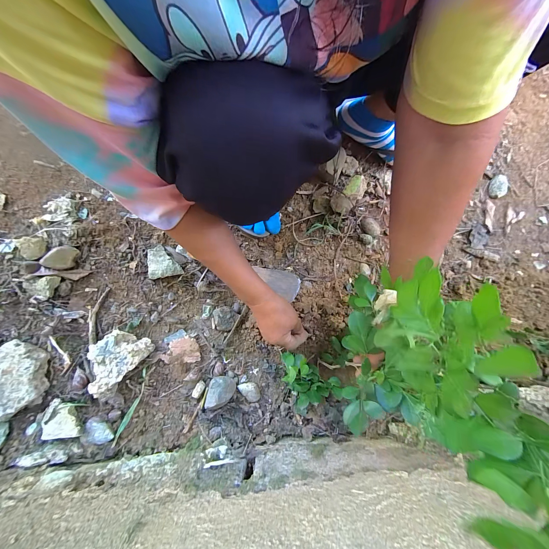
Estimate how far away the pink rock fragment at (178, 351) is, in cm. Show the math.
Edge pixels: (160, 357), (200, 357)
Actual span ≈ 7.9 cm
Apparent span = 200 − 160 = 40 px
Focal length ≈ 240 px
Depth = focal length × actual span / apparent span = 240 × 7.9 / 40 = 47.4 cm
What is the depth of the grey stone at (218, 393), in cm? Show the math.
Edge pixels: (216, 376), (216, 409)
Actual span ≈ 5.9 cm
Apparent span = 409 − 376 = 33 px
Depth = focal length × actual span / apparent span = 240 × 5.9 / 33 = 42.9 cm
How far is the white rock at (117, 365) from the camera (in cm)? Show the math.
Edge pixels: (149, 338), (93, 397)
Actual span ≈ 14.7 cm
Apparent span = √((149 − 93)² + (397 − 338)²) = 81 px
Depth = focal length × actual span / apparent span = 240 × 14.7 / 81 = 43.6 cm
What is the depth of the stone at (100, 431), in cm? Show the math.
Edge pixels: (82, 436), (114, 436)
Actual span ≈ 5.4 cm
Apparent span = 114 − 82 = 32 px
Depth = focal length × actual span / apparent span = 240 × 5.4 / 32 = 40.5 cm
